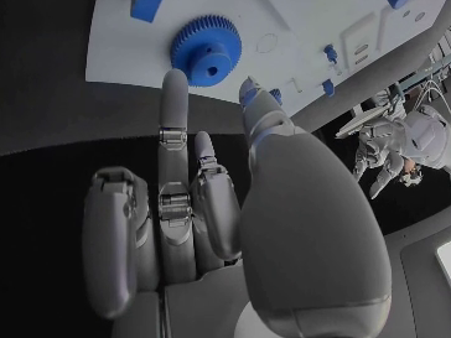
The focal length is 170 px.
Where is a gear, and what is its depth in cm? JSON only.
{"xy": [205, 52], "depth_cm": 11.1}
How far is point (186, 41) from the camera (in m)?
0.10
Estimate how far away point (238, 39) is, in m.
0.12
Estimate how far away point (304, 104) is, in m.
0.36
